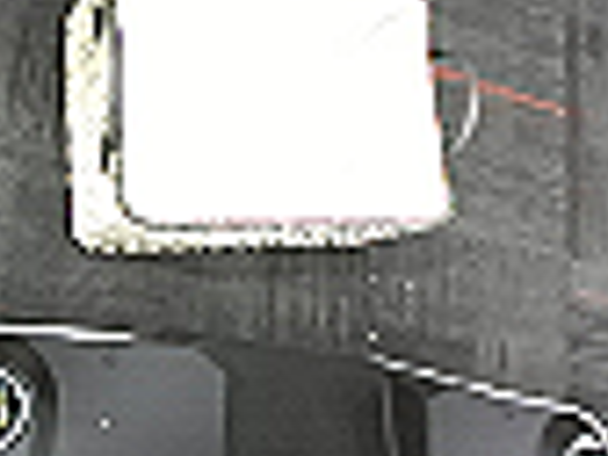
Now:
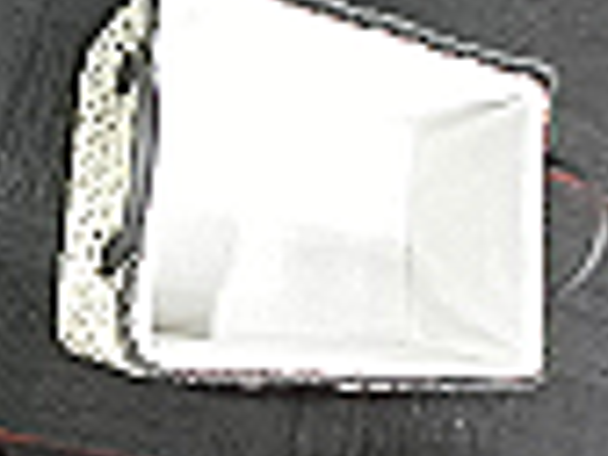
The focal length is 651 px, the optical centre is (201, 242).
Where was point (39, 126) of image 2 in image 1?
[39, 82]
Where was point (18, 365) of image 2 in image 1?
[47, 262]
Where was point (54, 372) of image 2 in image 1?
[76, 266]
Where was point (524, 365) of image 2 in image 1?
[432, 208]
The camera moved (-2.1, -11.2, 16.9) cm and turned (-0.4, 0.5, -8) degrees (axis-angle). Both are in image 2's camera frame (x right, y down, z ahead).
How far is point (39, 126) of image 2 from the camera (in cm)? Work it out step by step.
Same point in image 1: (39, 82)
Lens distortion: small
With the camera's turn undone = (39, 82) rotated by (0.4, -0.5, 8) degrees = (57, 55)
Disparity in y = 55 - 126 = -71 px
Pixels from centre = 55 - 242 = -187 px
Depth = (focal length * move down - pixels from centre * move ahead) / disparity = (651 * (-11.2) - (-187) * 16.9) / (-71) = (-7291.2 - (-3160.3)) / (-71) = -4130.9 / (-71) = 58.2 cm
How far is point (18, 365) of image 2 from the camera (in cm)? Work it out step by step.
Same point in image 1: (47, 262)
Lens distortion: small
With the camera's turn undone = (47, 262) rotated by (0.4, -0.5, 8) degrees = (40, 235)
Disparity in y = 235 - 365 = -130 px
Pixels from centre = 235 - 242 = -7 px
Depth = (focal length * move down - pixels from centre * move ahead) / disparity = (651 * (-11.2) - (-7) * 16.9) / (-130) = (-7291.2 - (-118.3)) / (-130) = -7172.9 / (-130) = 55.2 cm
